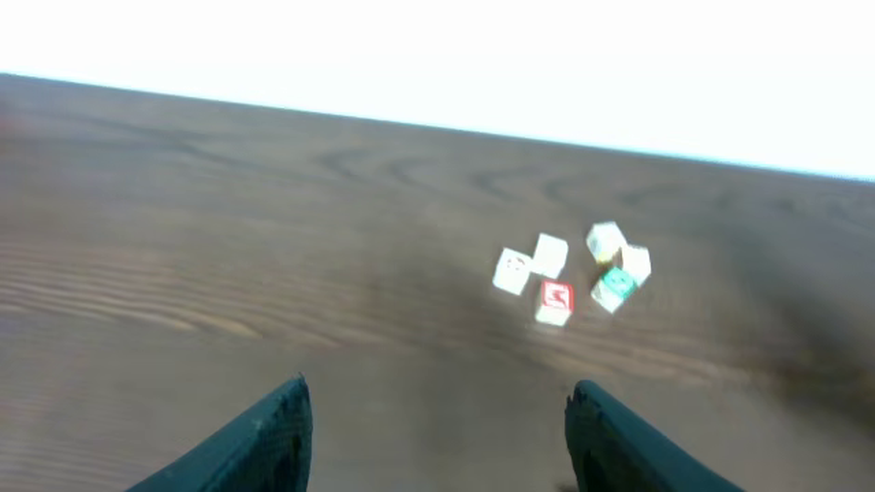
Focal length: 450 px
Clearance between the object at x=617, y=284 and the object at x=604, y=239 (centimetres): 3
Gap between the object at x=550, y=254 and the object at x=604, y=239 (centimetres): 3
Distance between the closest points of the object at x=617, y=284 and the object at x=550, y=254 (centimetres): 4
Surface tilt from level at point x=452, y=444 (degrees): 0
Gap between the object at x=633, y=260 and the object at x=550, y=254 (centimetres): 6
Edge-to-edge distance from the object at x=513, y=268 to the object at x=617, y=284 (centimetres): 7
